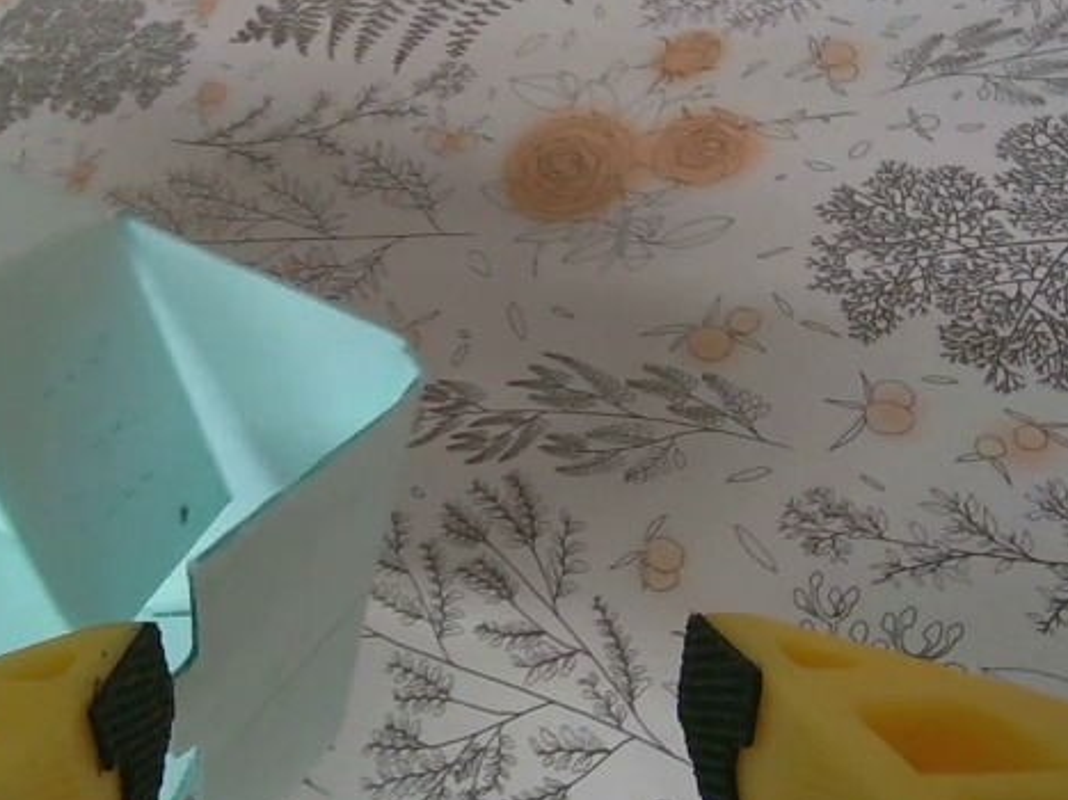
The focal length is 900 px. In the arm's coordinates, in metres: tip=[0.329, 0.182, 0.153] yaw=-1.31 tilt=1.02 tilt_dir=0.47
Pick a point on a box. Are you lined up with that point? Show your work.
Box: at (275, 552)
Where the gripper would land if lowered straight down: (612, 765)
Error right in the picture: about -0.019 m
Error up in the picture: about 0.013 m
Picture right, in the arm's axes = (cos(yaw), sin(yaw)) = (cos(-1.31), sin(-1.31)) = (0.258, -0.966)
Picture up, in the arm's axes = (-sin(yaw), cos(yaw)) = (0.966, 0.258)
Move = error right * picture right + error up * picture up = -0.019 * (0.258, -0.966) + 0.013 * (0.966, 0.258) = (0.008, 0.022) m
Goal = tip + move = (0.329, 0.182) + (0.008, 0.022) = (0.337, 0.204) m
Distance to move = sqrt(0.008^2 + 0.022^2) = 0.023 m
Lined up (within 0.02 m)? 0.023 >= 0.02, so no
